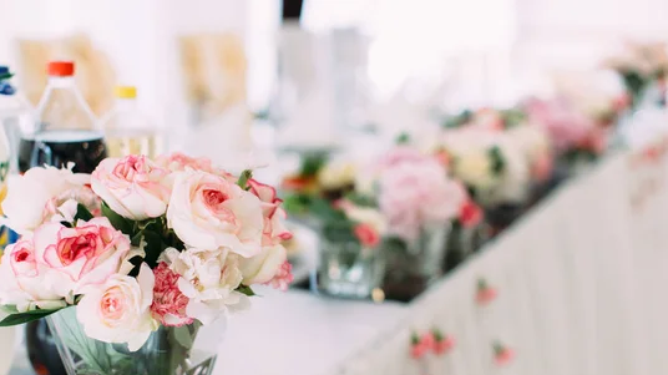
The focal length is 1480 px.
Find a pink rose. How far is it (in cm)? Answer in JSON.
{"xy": [79, 253], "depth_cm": 123.7}
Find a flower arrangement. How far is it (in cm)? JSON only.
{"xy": [138, 263], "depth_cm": 127.9}
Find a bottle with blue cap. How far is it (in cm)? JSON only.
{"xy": [6, 106], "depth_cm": 151.7}
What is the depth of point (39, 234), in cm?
124.8
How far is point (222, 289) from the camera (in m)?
1.258
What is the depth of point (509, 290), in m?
2.180
